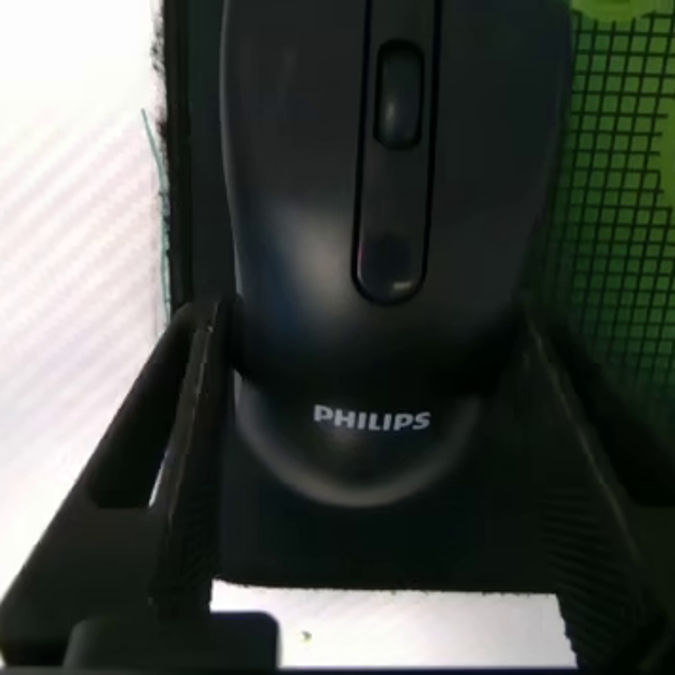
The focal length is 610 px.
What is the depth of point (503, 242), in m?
0.100
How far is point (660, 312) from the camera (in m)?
0.137
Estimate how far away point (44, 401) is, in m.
0.146
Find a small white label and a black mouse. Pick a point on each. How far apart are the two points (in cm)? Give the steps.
Small white label: at (379, 422), depth ≈ 10.7 cm
Black mouse: at (396, 95), depth ≈ 9.0 cm
Difference across the image ≈ 5.1 cm
Depth difference = 10.7 − 9.0 = 1.7 cm
Distance = √(difference across the image² + depth difference²) = √(5.1² + 1.7²) = 5.4 cm
